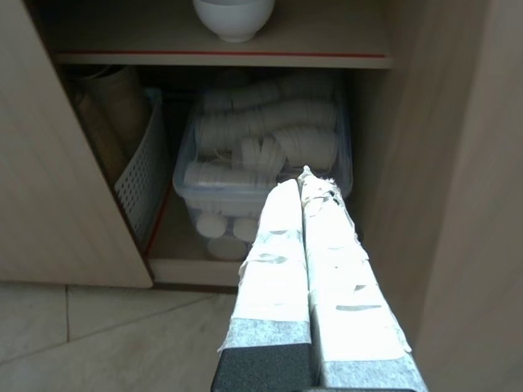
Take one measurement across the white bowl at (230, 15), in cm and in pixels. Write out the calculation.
Physical span ≈ 9.7 cm
Edges: (198, 15), (269, 15)
Span in pixels = 269 − 198 = 71 px
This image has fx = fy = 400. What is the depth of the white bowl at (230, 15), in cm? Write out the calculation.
Depth = focal length × physical span / span in pixels = 400 × 9.7 / 71 = 54.6 cm
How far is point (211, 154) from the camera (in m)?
0.775
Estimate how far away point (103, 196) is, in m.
0.608
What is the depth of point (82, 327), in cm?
83.3
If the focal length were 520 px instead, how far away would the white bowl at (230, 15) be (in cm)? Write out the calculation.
Depth = focal length × physical span / span in pixels = 520 × 9.7 / 71 = 71.0 cm
